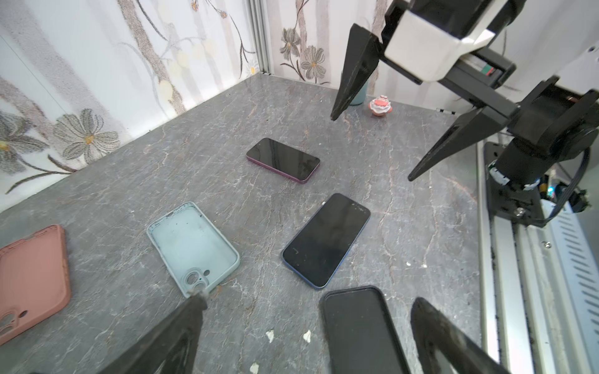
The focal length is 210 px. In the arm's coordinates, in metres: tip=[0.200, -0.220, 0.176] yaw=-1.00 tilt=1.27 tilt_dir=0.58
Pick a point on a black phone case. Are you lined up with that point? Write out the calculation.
Black phone case: pixel (381, 359)
Spot straight below the gripper: (309, 366)
Gap right in the picture ~ 0.075 m
Gap up in the picture ~ 0.004 m
Picture right, in the arm's axes = (cos(yaw), sin(yaw)) = (cos(-1.00), sin(-1.00)) = (0.540, -0.841)
Picture up, in the arm's axes = (-sin(yaw), cos(yaw)) = (0.841, 0.540)
Move = gap right * picture right + gap up * picture up = 0.075 * (0.540, -0.841) + 0.004 * (0.841, 0.540) = (0.044, -0.061) m
New position = tip + move = (0.200, -0.220) + (0.044, -0.061) = (0.244, -0.281) m
Distance to move = sqrt(0.044**2 + (-0.061)**2) = 0.075 m
Lined up (within 0.02 m)? 0.075 >= 0.02, so no
